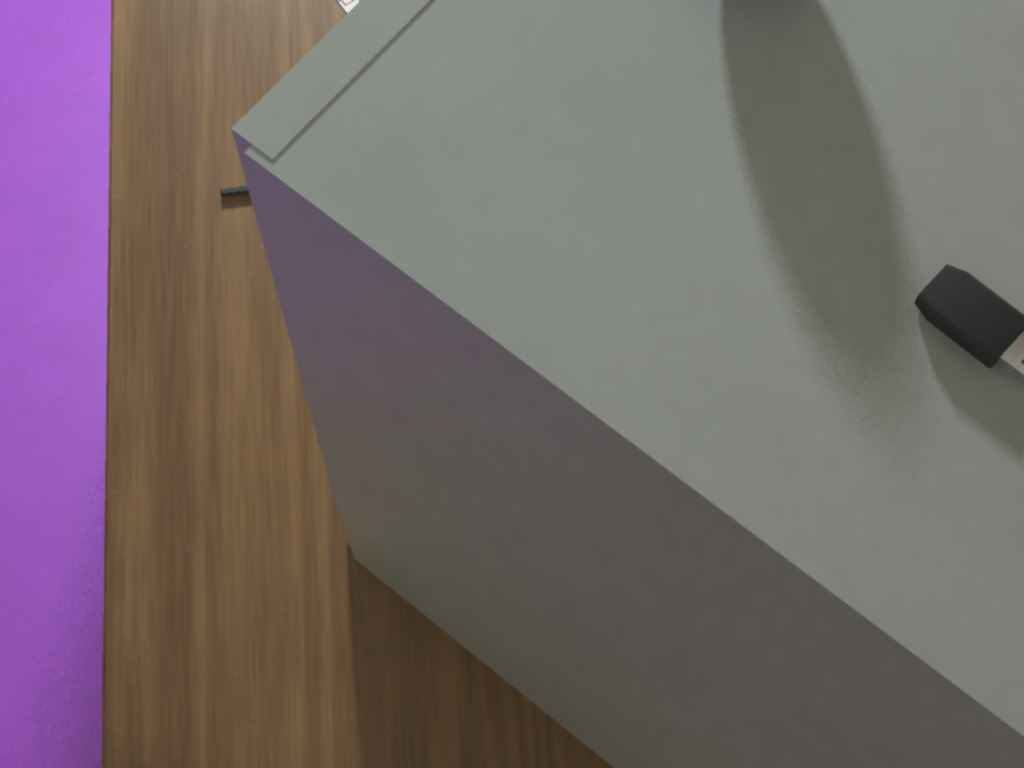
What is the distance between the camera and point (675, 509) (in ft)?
1.825

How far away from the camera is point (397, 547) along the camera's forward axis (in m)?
0.854

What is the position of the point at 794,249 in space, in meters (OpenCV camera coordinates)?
(0.083, -0.039, 0.561)

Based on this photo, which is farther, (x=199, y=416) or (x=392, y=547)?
(x=199, y=416)

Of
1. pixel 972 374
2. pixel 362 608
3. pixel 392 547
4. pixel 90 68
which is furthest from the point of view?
pixel 90 68

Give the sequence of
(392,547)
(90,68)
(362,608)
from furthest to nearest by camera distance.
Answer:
(90,68) → (362,608) → (392,547)

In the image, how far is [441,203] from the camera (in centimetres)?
56.8

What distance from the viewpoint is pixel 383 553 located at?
885 mm

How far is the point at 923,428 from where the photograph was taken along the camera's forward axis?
53.9cm

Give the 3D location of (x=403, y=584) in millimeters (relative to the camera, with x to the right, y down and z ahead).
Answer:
(-51, 95, 908)

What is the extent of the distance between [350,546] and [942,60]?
0.453 meters

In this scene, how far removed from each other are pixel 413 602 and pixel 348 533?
5.0 centimetres

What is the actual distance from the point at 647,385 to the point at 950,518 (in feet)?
0.301

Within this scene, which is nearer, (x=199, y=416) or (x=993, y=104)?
(x=993, y=104)

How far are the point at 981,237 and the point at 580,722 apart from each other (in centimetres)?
38.4

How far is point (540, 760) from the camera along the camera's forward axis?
35.53 inches

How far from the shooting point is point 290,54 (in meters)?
1.056

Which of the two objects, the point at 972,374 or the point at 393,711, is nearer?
the point at 972,374

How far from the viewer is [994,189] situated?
1.865 ft

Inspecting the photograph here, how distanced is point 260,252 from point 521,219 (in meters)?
0.463

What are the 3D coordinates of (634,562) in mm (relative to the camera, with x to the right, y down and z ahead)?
(40, 58, 624)

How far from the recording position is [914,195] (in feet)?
1.863

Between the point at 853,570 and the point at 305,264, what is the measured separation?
208 millimetres
